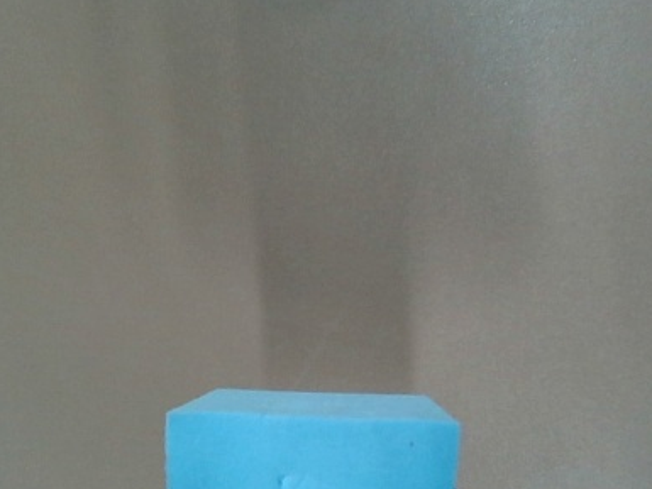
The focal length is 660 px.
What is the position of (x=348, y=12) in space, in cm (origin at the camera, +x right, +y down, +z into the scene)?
(0.9, -9.6, 28.0)

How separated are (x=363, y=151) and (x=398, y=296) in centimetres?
6.2

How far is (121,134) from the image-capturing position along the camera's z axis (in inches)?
11.96

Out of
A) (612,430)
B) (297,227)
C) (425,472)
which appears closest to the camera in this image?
(425,472)

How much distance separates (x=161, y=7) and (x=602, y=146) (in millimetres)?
197

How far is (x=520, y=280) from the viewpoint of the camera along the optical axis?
0.850ft

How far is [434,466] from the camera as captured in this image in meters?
0.134

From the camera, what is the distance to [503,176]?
0.262 m

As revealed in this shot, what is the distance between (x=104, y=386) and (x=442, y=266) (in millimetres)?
165

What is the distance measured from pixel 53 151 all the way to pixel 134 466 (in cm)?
15.0

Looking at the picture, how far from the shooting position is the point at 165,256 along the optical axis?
0.976 ft

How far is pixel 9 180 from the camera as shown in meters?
0.318

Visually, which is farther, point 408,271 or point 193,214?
point 193,214

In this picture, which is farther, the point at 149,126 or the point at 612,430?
the point at 149,126

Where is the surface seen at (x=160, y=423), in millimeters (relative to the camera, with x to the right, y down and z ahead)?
(-75, 82, 296)

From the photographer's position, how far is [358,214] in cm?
27.6

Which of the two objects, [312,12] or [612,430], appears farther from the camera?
[312,12]

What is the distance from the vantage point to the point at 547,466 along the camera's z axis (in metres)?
0.254

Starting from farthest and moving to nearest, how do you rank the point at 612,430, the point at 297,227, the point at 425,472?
the point at 297,227 → the point at 612,430 → the point at 425,472

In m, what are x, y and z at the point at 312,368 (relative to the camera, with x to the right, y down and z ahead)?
(-0.006, 0.053, 0.279)

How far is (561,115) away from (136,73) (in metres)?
0.184

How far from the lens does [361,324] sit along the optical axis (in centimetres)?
27.5

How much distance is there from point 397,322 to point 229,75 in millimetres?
129
